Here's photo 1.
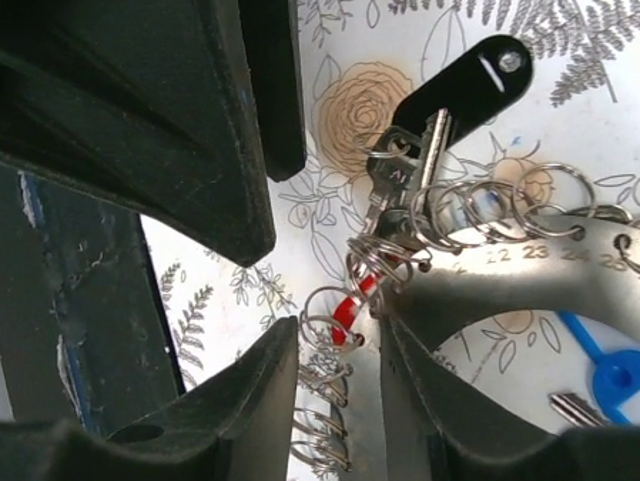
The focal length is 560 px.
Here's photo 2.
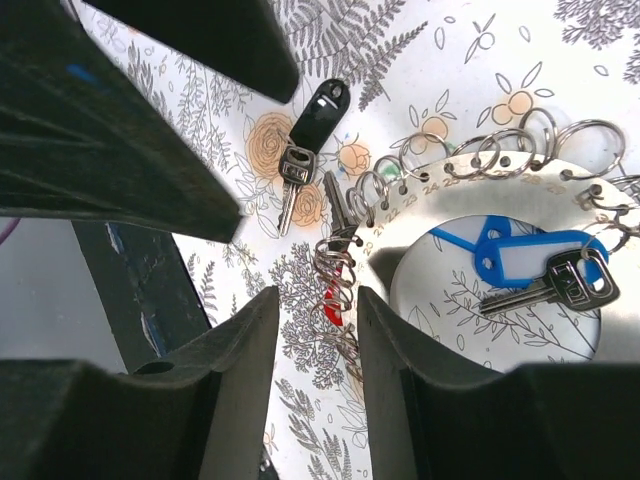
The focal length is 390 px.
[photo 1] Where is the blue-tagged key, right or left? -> right
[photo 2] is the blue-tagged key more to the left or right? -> right
